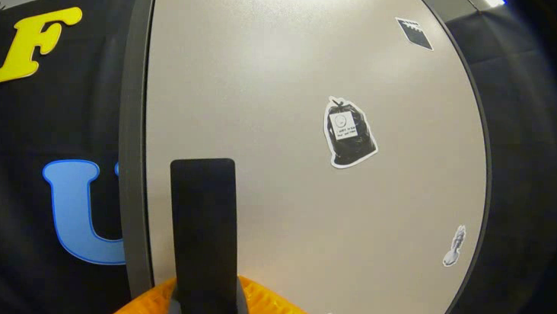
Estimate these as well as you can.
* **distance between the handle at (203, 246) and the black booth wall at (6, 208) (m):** 0.651
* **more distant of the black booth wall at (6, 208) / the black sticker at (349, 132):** black booth wall
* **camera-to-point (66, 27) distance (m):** 0.436
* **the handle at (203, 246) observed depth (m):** 0.099
